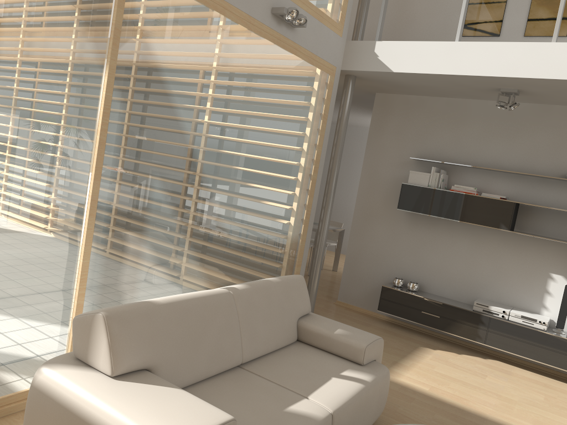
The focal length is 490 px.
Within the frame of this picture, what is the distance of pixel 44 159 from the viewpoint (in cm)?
263

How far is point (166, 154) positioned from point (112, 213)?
1.83ft

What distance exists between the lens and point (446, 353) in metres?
5.06

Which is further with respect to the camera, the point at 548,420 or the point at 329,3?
the point at 329,3

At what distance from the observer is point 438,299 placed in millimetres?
5407

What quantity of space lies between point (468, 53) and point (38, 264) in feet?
12.7

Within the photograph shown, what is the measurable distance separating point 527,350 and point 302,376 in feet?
10.1

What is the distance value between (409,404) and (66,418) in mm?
2582

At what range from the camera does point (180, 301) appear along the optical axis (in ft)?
8.33

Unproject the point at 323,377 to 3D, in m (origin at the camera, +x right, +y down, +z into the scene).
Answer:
(0.24, 0.97, 2.90)

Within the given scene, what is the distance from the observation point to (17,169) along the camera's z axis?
2.53m

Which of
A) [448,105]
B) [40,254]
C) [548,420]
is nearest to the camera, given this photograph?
[40,254]

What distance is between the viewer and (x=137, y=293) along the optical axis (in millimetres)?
3347

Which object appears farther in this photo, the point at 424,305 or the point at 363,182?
the point at 363,182

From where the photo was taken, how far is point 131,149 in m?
3.07

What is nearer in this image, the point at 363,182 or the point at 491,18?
the point at 491,18

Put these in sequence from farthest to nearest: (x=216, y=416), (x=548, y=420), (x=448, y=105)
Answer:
(x=448, y=105), (x=548, y=420), (x=216, y=416)

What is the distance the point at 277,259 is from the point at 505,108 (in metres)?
2.63

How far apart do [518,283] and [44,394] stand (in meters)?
4.66

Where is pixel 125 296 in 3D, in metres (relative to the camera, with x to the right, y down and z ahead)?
(-1.05, 0.56, 3.27)

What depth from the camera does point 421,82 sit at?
5.06 meters

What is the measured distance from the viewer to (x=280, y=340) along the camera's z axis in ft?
10.5

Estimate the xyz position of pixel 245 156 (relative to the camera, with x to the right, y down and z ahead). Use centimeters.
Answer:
(-31, -46, 405)
